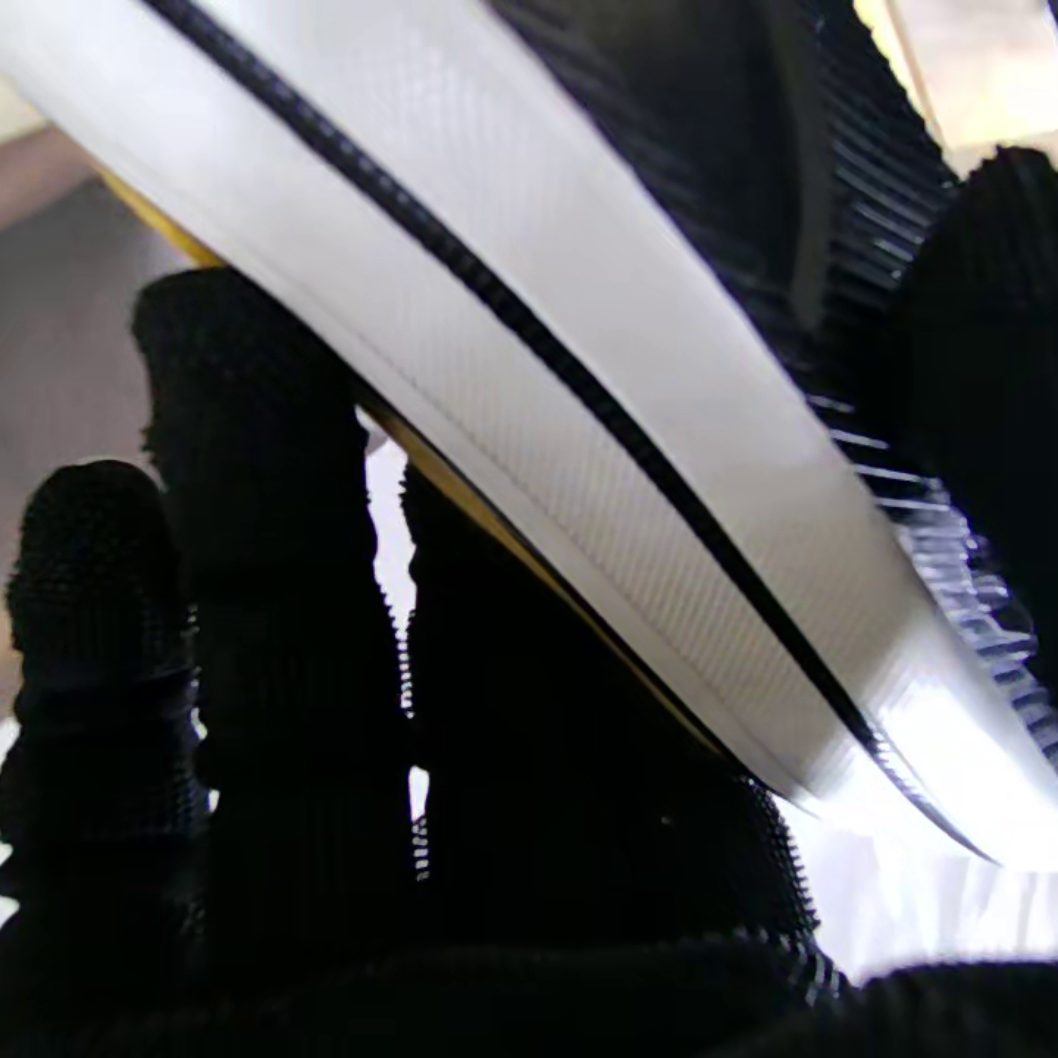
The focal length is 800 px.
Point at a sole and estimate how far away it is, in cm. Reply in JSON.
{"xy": [354, 137], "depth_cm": 5.7}
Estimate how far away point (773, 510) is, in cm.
7.2
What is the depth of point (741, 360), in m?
0.07
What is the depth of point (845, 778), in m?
0.09
